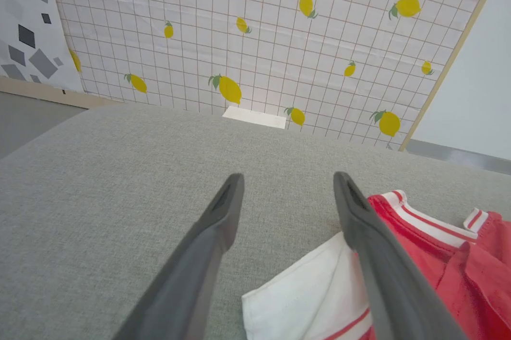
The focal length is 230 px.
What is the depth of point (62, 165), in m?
0.231
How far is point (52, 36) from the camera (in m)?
0.765
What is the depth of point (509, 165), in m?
1.140
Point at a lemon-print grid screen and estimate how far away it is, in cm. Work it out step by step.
Pixel: (261, 62)
Endpoints: (80, 75), (445, 75)
Size in the image = 445 - 80 = 365 px
True size ~ 128.7 cm
Distance = focal length * true size / size in the image = 230 * 128.7 / 365 = 81.1 cm
